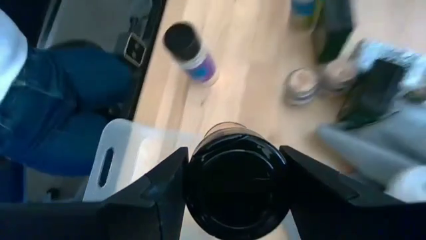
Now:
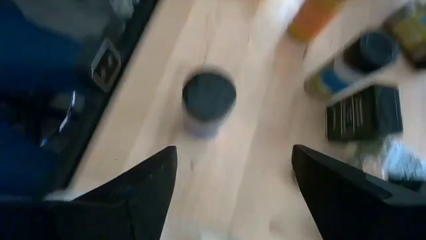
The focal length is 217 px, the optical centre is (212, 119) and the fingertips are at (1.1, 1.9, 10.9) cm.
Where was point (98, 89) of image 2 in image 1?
[133, 66]
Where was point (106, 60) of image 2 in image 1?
[133, 46]
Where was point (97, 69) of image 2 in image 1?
[128, 51]
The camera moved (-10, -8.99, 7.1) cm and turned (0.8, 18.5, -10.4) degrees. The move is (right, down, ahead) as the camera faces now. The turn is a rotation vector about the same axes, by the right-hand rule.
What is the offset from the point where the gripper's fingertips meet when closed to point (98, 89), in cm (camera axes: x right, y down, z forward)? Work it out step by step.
In image 1: (133, 66)
Lens distortion: small
Without the rotation = (133, 66) rotated by (-0.8, -18.5, 10.4) degrees = (54, 37)
Parallax in y = 37 − 89 = -52 px
Pixels from centre = 37 − 119 = -82 px
Depth = (focal length × move down − pixels from centre × move ahead) / parallax = (217 × (-8.99) − (-82) × 7.1) / (-52) = (-1950.83 − (-582.2)) / (-52) = -1368.63 / (-52) = 26.3 cm
Right of the camera ≈ -14.0 cm
Down from the camera ≈ -3.7 cm
From the fingertips = (right, down, depth) − fingertips = (-14.0, -3.7, 26.3) − (1.1, 1.9, 10.9) = (-15.1, -5.6, 15.4) cm
Between the fingers? no
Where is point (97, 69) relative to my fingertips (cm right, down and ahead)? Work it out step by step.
In image 1: (128, 51)
Lens distortion: small
Without the rotation = (128, 51) rotated by (-0.8, -18.5, 10.4) degrees = (51, 17)
Parallax in y = 17 − 69 = -52 px
Pixels from centre = 17 − 119 = -102 px
Depth = (focal length × move down − pixels from centre × move ahead) / parallax = (217 × (-8.99) − (-102) × 7.1) / (-52) = (-1950.83 − (-724.2)) / (-52) = -1226.63 / (-52) = 23.6 cm
Right of the camera ≈ -12.6 cm
Down from the camera ≈ -5.6 cm
From the fingertips = (right, down, depth) − fingertips = (-12.6, -5.6, 23.6) − (1.1, 1.9, 10.9) = (-13.7, -7.5, 12.7) cm
Between the fingers? no
